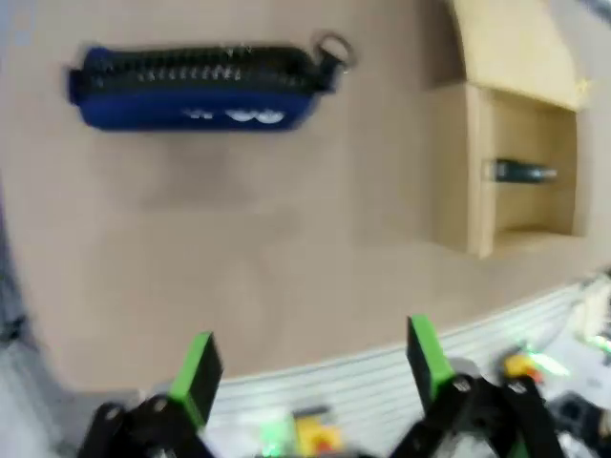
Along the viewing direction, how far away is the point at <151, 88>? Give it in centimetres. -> I'd estimate 21 centimetres.
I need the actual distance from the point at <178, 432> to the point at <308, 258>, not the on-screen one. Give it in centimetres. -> The distance is about 29 centimetres.
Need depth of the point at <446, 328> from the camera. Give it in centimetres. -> Its depth is about 45 centimetres.
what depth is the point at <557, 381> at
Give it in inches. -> 25 inches, roughly.
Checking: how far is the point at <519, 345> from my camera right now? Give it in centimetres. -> The point at <519, 345> sits about 71 centimetres away.
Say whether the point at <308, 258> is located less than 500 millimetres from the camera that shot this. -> Yes.
